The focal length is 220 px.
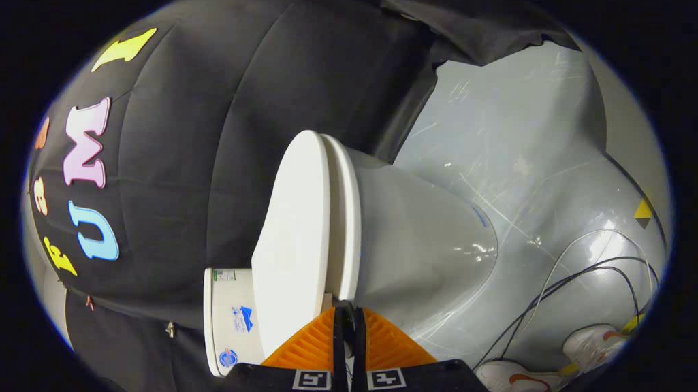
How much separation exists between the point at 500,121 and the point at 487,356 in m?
0.74

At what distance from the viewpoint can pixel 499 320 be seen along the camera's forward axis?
1.206ft

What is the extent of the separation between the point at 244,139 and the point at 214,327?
23.05 inches

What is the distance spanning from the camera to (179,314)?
0.77 m

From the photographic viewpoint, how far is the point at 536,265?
35.6cm

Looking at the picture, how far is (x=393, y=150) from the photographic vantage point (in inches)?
31.54

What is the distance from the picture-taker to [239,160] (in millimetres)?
622

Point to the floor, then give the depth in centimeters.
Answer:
(521,145), 45.0 centimeters

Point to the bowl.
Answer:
(426, 241)

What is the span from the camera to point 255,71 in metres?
0.50

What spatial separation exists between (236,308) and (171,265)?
0.51m

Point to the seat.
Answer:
(344, 214)

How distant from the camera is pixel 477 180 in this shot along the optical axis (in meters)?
0.55

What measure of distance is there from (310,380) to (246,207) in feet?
2.40

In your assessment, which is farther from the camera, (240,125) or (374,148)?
(374,148)

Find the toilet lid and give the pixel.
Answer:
(293, 241)

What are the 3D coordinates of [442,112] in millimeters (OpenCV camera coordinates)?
(322, -346, 689)

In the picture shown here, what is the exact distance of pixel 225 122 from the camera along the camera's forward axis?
0.54 m

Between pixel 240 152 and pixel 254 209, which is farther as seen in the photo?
pixel 254 209

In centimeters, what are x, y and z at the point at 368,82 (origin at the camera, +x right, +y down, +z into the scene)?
(6.1, -43.4, 64.6)

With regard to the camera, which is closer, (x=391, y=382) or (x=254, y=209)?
(x=391, y=382)
